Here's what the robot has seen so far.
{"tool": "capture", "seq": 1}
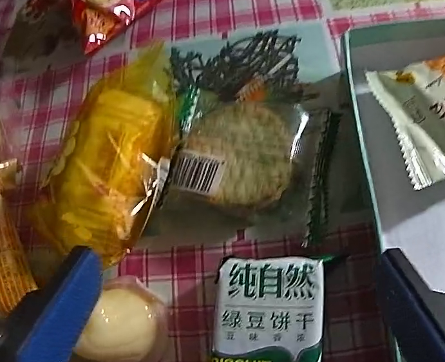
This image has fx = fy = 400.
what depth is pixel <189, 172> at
17.6 cm
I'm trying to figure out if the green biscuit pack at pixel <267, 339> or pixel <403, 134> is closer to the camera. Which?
the green biscuit pack at pixel <267, 339>
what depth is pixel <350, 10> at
21.7 cm
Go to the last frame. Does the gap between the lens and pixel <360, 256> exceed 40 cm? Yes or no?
no
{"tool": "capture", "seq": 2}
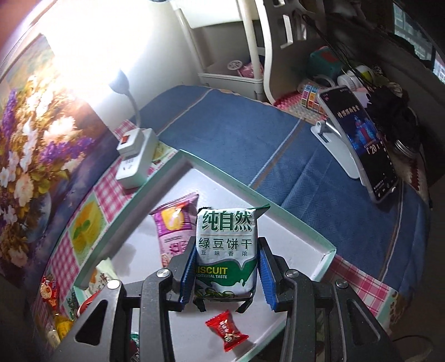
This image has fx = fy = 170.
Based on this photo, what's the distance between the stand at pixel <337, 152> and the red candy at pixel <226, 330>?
27.1 cm
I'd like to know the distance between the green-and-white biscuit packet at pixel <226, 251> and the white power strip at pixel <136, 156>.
23.0 cm
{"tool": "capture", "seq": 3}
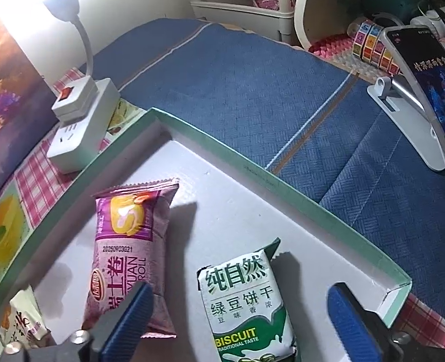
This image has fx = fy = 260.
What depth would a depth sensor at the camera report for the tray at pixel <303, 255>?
15.5 cm
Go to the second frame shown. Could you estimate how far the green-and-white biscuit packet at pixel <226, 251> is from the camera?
10.4 cm
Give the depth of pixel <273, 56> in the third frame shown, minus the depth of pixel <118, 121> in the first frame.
11.2 cm
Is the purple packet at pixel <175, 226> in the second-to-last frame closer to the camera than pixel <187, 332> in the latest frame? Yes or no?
no
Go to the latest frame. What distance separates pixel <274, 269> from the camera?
15.4 cm
